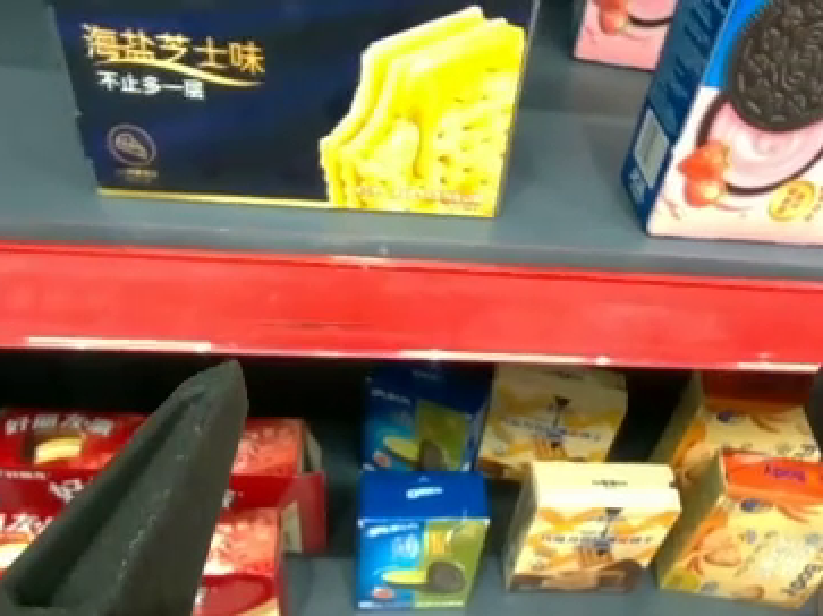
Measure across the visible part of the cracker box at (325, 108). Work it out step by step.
Physical span: about 14.6 cm
Opposite edges: (78, 108), (515, 108)
Span in the image = 515 - 78 = 437 px
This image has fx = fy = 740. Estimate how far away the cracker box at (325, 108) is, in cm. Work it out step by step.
Distance from the camera = focal length * physical span / span in the image = 740 * 14.6 / 437 = 24.7 cm
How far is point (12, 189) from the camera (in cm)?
26.0
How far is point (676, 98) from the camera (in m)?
0.274
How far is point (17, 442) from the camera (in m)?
0.511
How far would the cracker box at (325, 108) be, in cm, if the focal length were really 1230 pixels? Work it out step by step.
Distance from the camera = focal length * physical span / span in the image = 1230 * 14.6 / 437 = 41.1 cm
